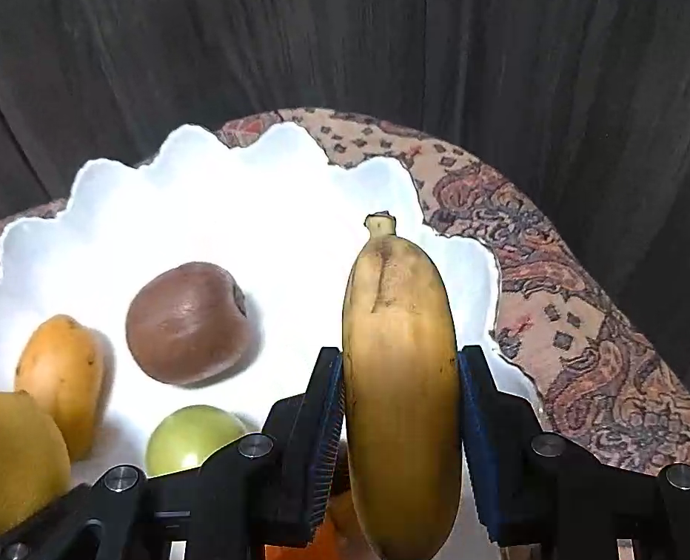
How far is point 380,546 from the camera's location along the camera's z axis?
0.312 feet

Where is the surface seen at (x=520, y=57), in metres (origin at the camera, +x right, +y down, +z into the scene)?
(0.142, -0.184, 0.325)

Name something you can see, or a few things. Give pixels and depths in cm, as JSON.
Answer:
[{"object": "banana", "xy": [402, 396], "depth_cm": 10.0}]

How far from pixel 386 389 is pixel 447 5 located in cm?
39.2

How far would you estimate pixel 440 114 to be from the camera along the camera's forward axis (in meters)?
0.47

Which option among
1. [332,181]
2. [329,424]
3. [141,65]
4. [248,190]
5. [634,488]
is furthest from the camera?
[141,65]

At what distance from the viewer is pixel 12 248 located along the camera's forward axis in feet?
0.70

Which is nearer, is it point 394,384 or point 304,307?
point 394,384

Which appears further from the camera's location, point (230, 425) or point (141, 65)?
point (141, 65)

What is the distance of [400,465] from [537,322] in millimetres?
158

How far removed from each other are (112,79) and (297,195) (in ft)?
0.75

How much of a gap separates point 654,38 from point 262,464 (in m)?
0.28

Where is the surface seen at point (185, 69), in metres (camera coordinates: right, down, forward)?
(-0.139, -0.172, 0.338)

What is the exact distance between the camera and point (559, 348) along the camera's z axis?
8.42 inches

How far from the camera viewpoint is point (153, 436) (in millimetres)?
169

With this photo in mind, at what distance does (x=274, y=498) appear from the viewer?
7.2 centimetres

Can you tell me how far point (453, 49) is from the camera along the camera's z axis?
40.5cm

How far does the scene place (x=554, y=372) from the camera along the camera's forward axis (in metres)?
0.21
